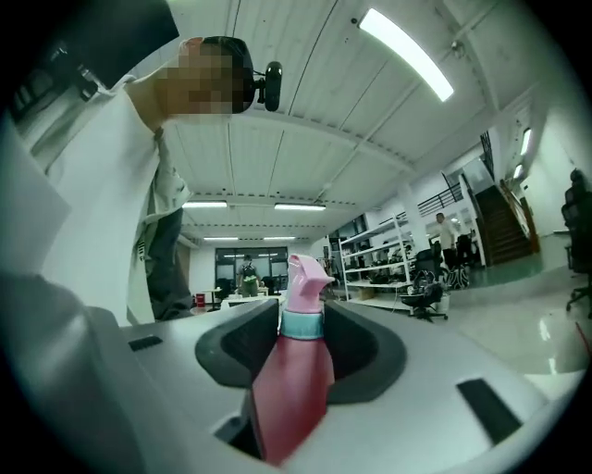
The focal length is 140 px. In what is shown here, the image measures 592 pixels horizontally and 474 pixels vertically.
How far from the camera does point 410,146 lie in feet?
6.181

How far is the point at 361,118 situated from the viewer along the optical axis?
4.745ft

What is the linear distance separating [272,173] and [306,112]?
1.286 m

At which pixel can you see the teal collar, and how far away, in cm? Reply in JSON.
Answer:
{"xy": [300, 323], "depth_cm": 8.6}

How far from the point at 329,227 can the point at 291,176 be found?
113.10 inches

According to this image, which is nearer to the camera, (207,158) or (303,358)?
(303,358)

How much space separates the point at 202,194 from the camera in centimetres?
270.3

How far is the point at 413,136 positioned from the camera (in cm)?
166.4

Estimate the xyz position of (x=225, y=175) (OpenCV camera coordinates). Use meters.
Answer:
(-1.372, -1.083, 2.318)

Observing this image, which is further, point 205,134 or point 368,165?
point 368,165

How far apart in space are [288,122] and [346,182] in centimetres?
197.7

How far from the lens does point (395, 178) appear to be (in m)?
2.796

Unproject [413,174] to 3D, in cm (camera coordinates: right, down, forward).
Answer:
(252.1, -129.7, 242.0)

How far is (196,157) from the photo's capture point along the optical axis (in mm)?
1795

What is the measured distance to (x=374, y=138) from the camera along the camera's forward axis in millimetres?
1803

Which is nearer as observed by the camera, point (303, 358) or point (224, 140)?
point (303, 358)

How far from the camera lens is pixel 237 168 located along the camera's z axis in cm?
222.1

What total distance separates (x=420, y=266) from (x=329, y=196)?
2545 millimetres
